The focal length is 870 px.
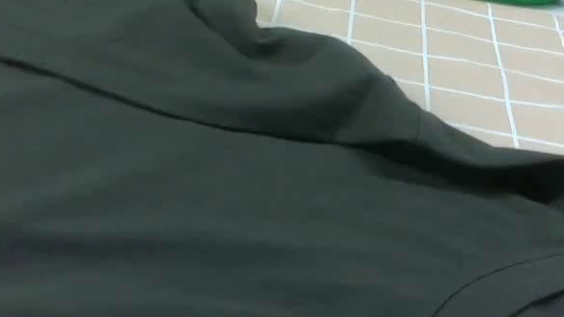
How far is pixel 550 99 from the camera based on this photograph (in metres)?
0.496

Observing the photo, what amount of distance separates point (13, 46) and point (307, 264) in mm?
196

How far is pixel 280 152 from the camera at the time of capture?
40.8 centimetres

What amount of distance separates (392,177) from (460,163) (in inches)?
1.29

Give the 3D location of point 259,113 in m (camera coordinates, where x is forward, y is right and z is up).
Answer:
(0.428, -0.011, 0.022)

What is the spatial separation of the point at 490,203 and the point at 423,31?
17.3cm

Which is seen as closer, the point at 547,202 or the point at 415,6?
the point at 547,202

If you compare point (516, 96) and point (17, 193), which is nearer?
point (17, 193)

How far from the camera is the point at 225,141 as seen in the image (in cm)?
40.9

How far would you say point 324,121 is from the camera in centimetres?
42.7

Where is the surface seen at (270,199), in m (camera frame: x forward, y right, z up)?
(0.377, -0.005, -0.018)

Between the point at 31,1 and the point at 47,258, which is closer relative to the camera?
the point at 47,258

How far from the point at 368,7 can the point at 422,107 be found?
0.118 meters

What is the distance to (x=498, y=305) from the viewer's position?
13.53 inches

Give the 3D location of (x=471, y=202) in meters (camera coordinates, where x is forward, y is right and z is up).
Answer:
(0.399, 0.088, -0.020)

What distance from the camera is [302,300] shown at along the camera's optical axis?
33.0 centimetres

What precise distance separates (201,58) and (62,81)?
7.4cm

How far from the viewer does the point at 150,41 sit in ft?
1.532

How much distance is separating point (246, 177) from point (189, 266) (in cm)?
6.4

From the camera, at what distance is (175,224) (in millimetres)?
355

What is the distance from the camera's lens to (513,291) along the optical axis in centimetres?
35.1
